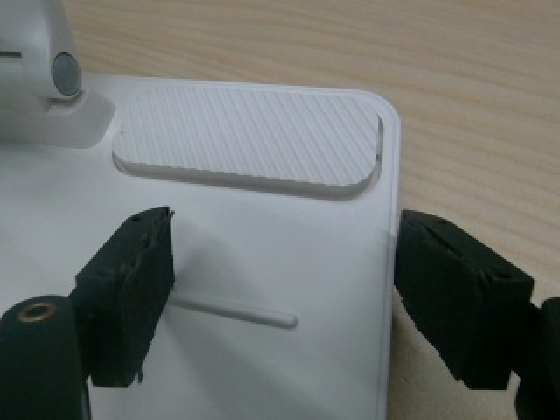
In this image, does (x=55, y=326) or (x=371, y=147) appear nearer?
(x=55, y=326)

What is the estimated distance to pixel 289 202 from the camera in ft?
0.33

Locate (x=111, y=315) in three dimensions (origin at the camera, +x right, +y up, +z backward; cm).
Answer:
(-2.8, -1.8, -6.2)

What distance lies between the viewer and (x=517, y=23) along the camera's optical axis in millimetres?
177

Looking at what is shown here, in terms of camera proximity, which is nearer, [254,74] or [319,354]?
[319,354]

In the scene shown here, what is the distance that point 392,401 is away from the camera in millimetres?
101

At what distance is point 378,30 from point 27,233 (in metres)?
0.17

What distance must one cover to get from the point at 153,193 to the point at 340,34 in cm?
12.5

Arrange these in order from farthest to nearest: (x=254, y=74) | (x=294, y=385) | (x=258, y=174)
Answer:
(x=254, y=74), (x=258, y=174), (x=294, y=385)

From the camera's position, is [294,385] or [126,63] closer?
[294,385]

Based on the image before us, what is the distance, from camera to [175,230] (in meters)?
0.10

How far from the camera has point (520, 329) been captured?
67mm

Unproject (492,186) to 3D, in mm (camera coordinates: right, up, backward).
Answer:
(71, 8, -134)

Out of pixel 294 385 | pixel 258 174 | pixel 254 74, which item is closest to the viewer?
pixel 294 385

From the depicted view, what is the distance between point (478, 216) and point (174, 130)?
0.10 m

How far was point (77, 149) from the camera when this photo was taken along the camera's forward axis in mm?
120

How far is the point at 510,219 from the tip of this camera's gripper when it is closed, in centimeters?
7.4

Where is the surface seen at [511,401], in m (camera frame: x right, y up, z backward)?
(0.050, -0.042, -0.087)

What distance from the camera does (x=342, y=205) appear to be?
99 mm

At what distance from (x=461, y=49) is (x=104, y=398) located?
184 millimetres

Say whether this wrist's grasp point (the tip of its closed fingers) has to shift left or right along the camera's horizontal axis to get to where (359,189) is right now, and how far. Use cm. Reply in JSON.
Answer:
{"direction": "right", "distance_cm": 2.0}

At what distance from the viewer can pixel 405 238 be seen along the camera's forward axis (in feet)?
0.29

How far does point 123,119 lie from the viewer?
0.400 ft

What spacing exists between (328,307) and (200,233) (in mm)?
37

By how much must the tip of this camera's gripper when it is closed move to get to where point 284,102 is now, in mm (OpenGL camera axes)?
(1, 40, -5)

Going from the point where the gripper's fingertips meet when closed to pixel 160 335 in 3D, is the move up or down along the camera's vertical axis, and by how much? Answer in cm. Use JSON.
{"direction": "down", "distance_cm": 2.3}

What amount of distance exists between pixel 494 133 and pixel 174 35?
150 mm
